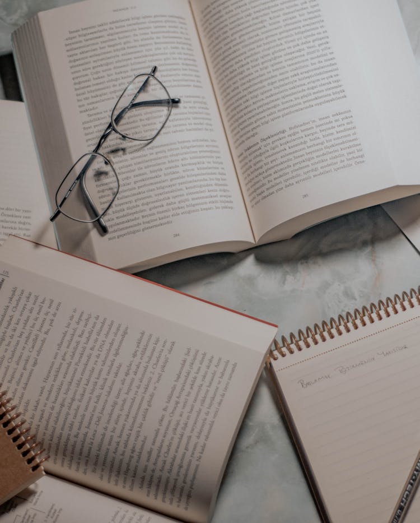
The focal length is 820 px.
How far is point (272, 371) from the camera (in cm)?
61.6
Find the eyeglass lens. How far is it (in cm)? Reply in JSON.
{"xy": [88, 188], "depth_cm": 62.1}
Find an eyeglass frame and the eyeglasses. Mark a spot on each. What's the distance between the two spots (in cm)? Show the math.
Eyeglass frame: pixel (106, 160), depth ≈ 62.0 cm
Eyeglasses: pixel (98, 166), depth ≈ 62.0 cm
Gap in the image plane ≈ 0.8 cm
Depth gap = 62.0 - 62.0 = 0.0 cm
Distance = √(gap in the image plane² + depth gap²) = √(0.8² + 0.0²) = 0.8 cm
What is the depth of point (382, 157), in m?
0.610
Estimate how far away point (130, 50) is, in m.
0.628
